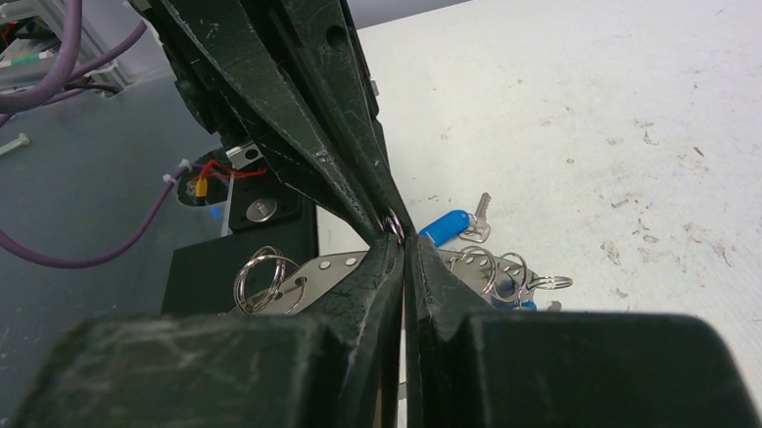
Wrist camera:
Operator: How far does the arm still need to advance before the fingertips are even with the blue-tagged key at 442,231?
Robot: about 12.3 cm
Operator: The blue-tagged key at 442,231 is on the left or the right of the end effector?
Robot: right
